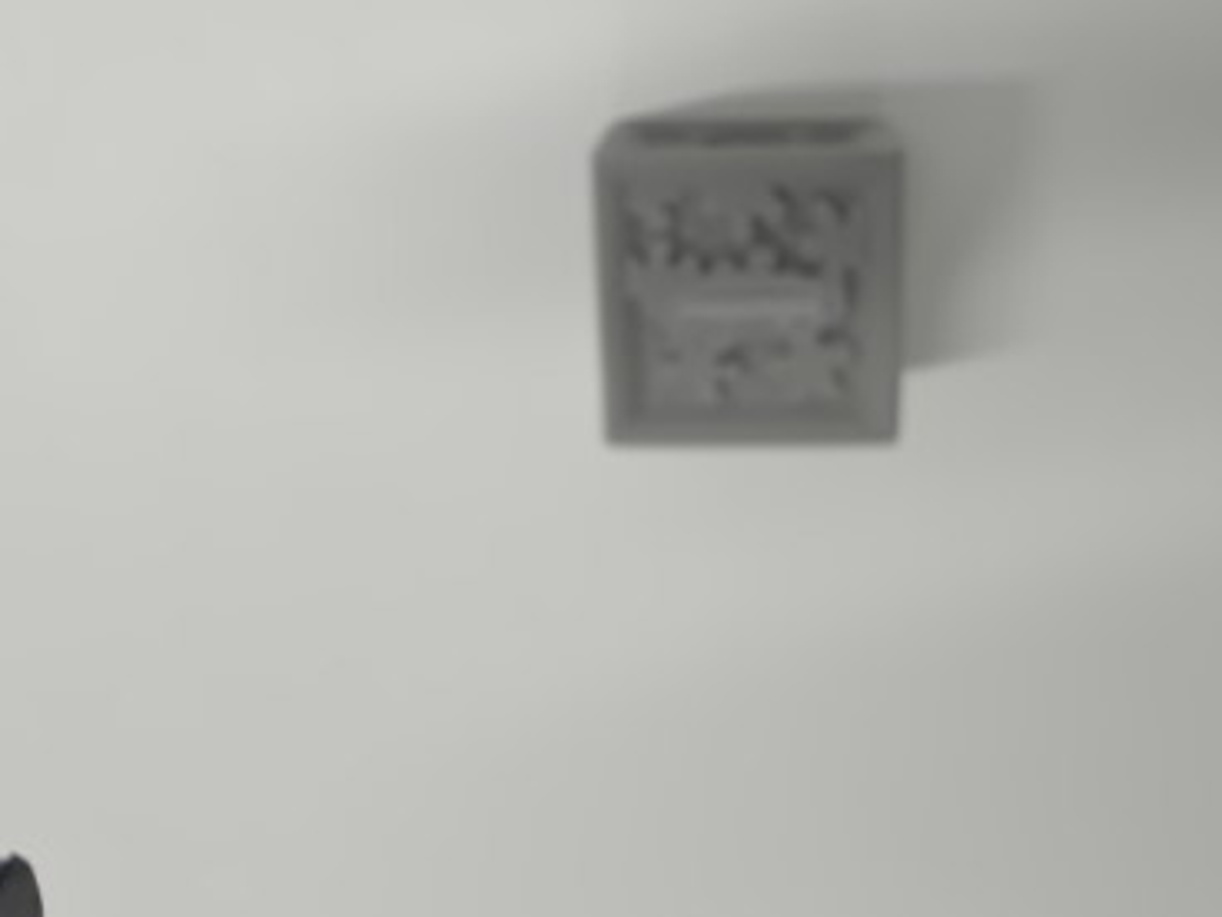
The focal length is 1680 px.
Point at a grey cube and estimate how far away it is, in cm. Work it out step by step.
Pixel: (752, 230)
Endpoints: (602, 279), (898, 279)
Size in pixels = 898 - 602 = 296 px
Real size ~ 5.3 cm
Depth = focal length * real size / size in pixels = 1680 * 5.3 / 296 = 30.1 cm
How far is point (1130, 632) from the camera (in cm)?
37.5
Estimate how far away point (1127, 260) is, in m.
0.350
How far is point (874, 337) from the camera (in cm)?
30.2
